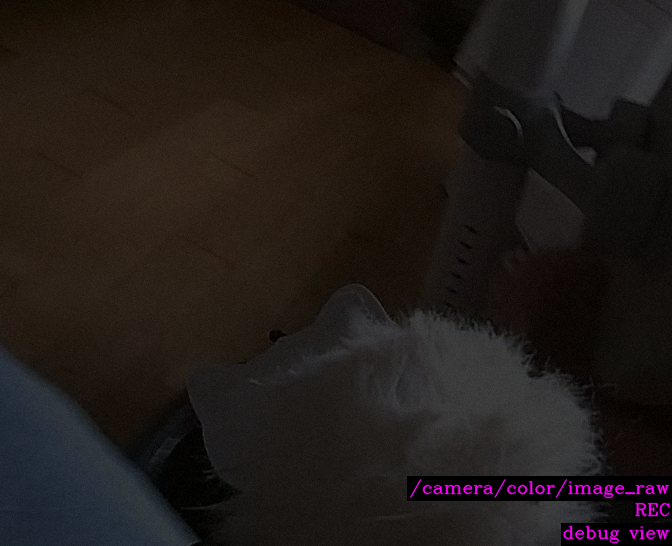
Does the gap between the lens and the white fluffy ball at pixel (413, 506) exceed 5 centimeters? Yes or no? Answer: Yes.
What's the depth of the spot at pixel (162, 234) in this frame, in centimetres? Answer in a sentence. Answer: From the viewpoint of this photo, the spot at pixel (162, 234) is 116.5 centimeters away.
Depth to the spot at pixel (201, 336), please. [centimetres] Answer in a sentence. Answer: The estimated depth of the spot at pixel (201, 336) from the camera is 101.0 centimeters.
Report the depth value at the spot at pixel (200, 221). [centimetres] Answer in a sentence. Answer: Measured from the camera, the spot at pixel (200, 221) is 123.0 centimeters away.
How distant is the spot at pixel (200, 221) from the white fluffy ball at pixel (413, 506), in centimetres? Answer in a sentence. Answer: The real-world distance between the white fluffy ball at pixel (413, 506) and the spot at pixel (200, 221) is approximately 118.1 centimeters.
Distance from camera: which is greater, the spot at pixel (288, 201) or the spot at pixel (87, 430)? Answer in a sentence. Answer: Of the spot at pixel (288, 201) and the spot at pixel (87, 430), the one farther from the camera is the spot at pixel (288, 201).
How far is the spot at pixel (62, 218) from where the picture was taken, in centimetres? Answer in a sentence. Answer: From where the picture was taken, the spot at pixel (62, 218) is about 109.9 centimeters away.
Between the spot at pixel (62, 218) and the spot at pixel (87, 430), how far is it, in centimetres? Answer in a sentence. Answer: The estimated distance from the spot at pixel (62, 218) to the spot at pixel (87, 430) is 100.8 centimeters.
